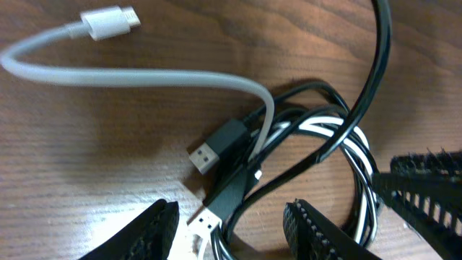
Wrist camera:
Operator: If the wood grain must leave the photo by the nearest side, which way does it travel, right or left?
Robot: left
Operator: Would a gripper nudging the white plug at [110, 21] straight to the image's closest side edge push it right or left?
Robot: left
